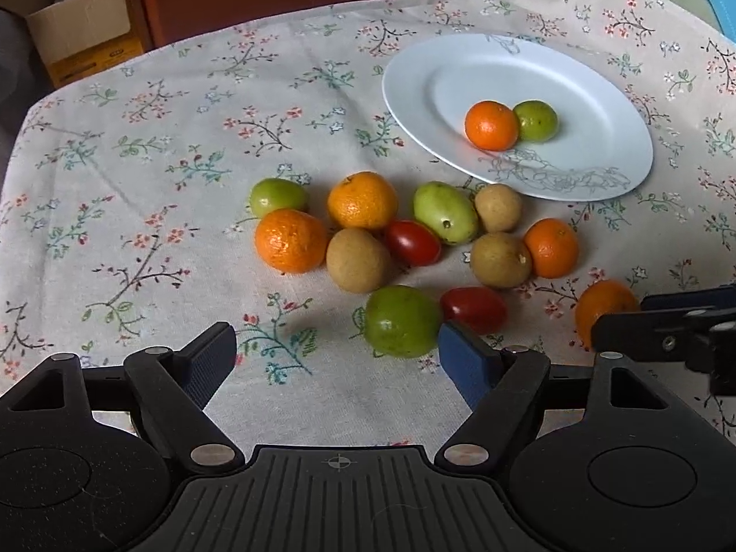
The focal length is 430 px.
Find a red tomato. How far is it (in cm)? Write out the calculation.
Pixel: (408, 241)
Edge pixels: (386, 228), (439, 257)
Span in pixels = √((439 − 386)² + (257 − 228)²) = 60 px
Physical span ≈ 2.9 cm
Distance from the camera = focal length × physical span / span in pixels = 430 × 2.9 / 60 = 20.8 cm
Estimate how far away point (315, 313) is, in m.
0.190
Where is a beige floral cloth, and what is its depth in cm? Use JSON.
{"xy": [122, 249], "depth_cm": 21.5}
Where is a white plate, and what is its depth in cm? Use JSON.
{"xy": [598, 157], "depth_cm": 25.1}
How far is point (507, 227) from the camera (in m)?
0.203
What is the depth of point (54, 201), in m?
0.240
